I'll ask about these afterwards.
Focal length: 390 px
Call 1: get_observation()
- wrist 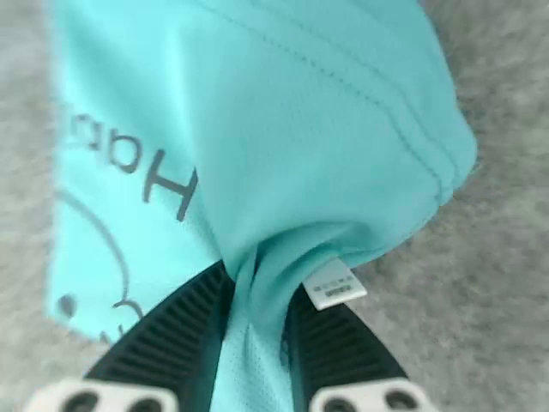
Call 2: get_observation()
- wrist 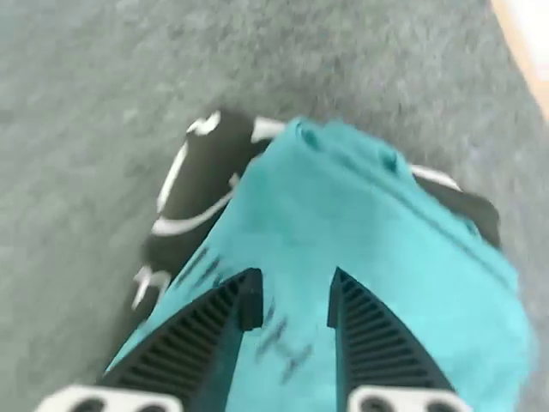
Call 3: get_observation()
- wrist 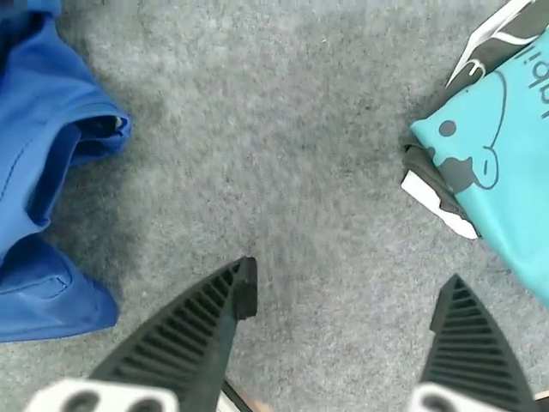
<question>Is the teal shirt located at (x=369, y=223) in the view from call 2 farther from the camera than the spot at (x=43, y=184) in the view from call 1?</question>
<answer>No</answer>
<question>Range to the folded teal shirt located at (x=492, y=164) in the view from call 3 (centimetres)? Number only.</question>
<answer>23.7</answer>
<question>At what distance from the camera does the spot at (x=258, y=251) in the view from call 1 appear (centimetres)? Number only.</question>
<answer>12.7</answer>
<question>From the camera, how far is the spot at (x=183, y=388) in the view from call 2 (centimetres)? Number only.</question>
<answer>8.1</answer>
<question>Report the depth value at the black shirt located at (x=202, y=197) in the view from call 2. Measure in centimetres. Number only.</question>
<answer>15.7</answer>
